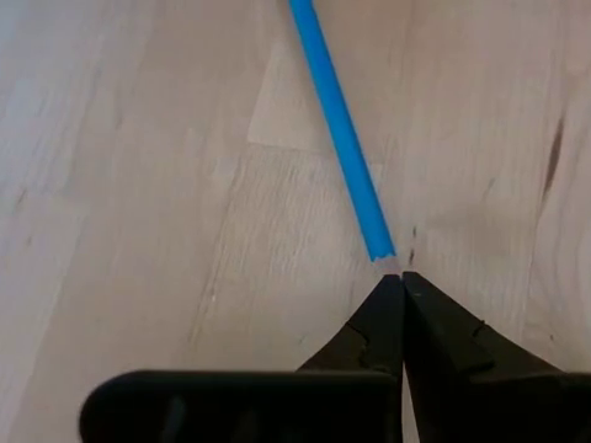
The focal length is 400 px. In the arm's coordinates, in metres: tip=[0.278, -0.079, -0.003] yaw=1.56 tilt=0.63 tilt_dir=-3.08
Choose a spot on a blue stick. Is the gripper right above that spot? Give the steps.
Blue stick: at (377, 235)
Going straight down, the gripper lands at: (390, 297)
Offset right in the picture ≈ -0.003 m
Offset up in the picture ≈ 0.016 m
Picture right, in the arm's axes = (cos(yaw), sin(yaw)) = (cos(1.56), sin(1.56)) = (0.011, 1.000)
Picture up, in the arm's axes = (-sin(yaw), cos(yaw)) = (-1.000, 0.011)
Move = offset right × picture right + offset up × picture up = -0.003 × (0.011, 1.000) + 0.016 × (-1.000, 0.011) = (-0.016, -0.003) m
New position = tip + move = (0.278, -0.079) + (-0.016, -0.003) = (0.262, -0.082) m
Distance to move = √((-0.016)² + (-0.003)²) = 0.016 m
Lined up (within 0.02 m)? 0.016 < 0.02, so yes
